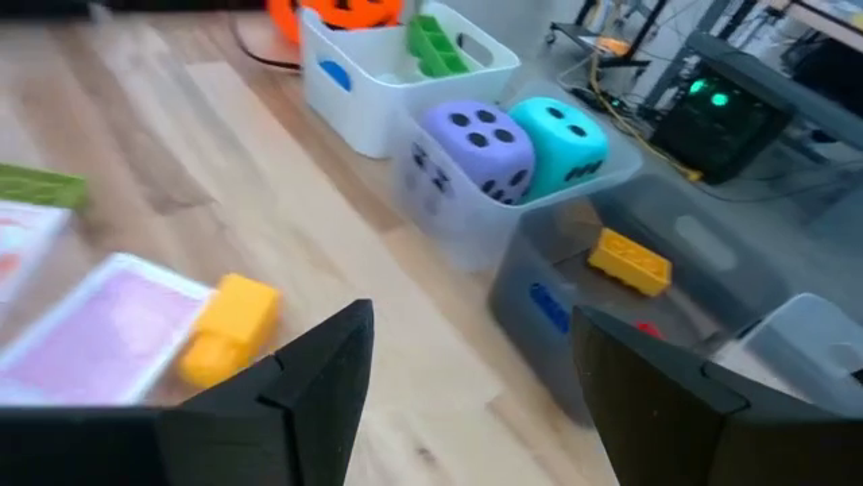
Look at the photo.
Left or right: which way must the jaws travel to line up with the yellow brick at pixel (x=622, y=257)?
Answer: Right
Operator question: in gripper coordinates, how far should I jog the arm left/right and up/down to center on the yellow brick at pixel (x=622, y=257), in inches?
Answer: 6.0 inches right; 3.5 inches down
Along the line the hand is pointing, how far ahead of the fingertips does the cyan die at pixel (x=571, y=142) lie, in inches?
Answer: 10.7 inches
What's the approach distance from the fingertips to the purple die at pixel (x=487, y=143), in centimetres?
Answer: 23.6 centimetres
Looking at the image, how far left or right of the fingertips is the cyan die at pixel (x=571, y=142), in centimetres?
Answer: 10.3 centimetres right
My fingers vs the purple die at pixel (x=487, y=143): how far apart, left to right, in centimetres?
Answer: 3.0 centimetres right
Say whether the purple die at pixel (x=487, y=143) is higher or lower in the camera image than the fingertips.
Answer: Higher
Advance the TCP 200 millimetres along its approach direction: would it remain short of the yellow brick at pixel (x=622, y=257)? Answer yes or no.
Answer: Yes
